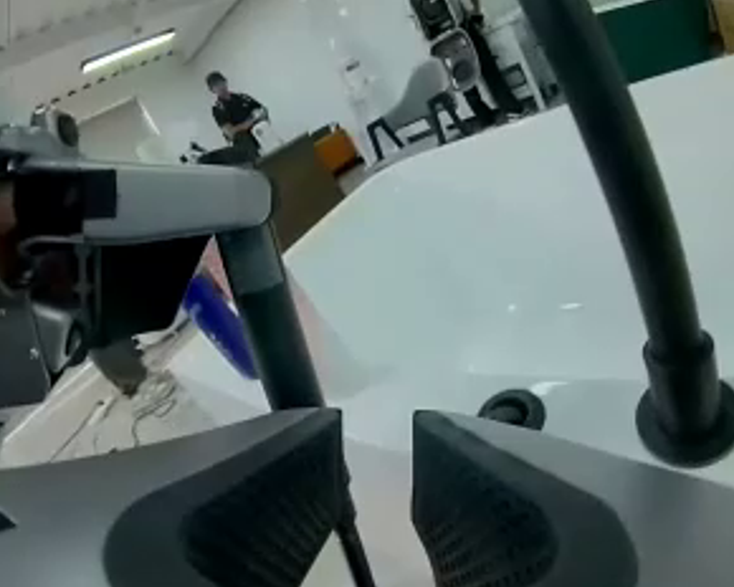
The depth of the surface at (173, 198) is 136mm.
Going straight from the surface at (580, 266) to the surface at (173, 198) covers 847mm.
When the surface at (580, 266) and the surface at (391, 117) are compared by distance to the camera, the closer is the surface at (580, 266).
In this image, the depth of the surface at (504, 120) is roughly 2759mm.
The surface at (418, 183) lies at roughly 957mm from the camera.
